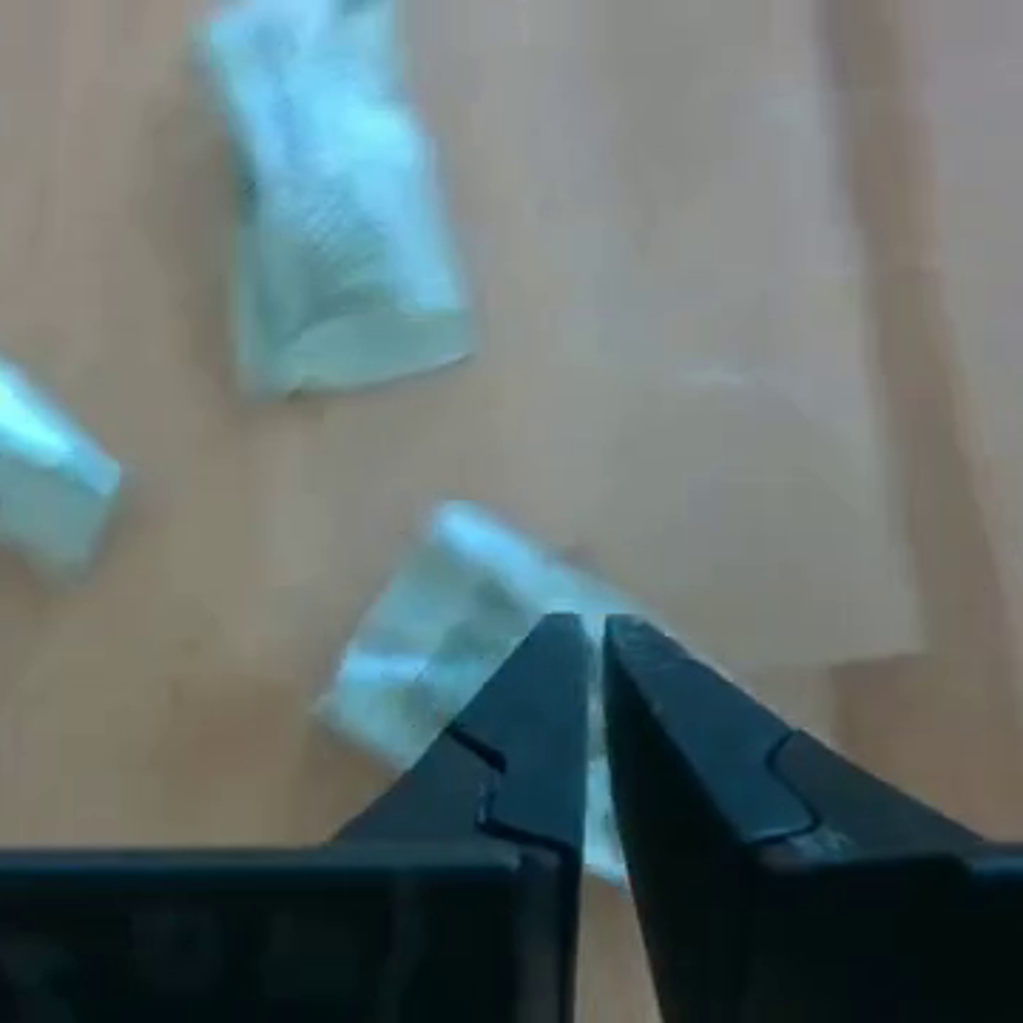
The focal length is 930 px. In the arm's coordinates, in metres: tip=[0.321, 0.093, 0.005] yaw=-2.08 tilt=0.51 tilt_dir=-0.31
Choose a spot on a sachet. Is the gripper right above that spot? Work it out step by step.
Sachet: at (430, 663)
Where the gripper would land: (614, 662)
Offset right in the picture: about -0.024 m
Offset up in the picture: about -0.001 m
Picture right, in the arm's axes = (cos(yaw), sin(yaw)) = (cos(-2.08), sin(-2.08)) = (-0.487, -0.873)
Picture up, in the arm's axes = (-sin(yaw), cos(yaw)) = (0.873, -0.487)
Move = offset right * picture right + offset up * picture up = -0.024 * (-0.487, -0.873) + (-0.001) * (0.873, -0.487) = (0.011, 0.021) m
Target = tip + move = (0.321, 0.093) + (0.011, 0.021) = (0.332, 0.114) m
Distance to move = sqrt(0.011^2 + 0.021^2) = 0.024 m
Lined up (within 0.02 m)? 0.024 >= 0.02, so no
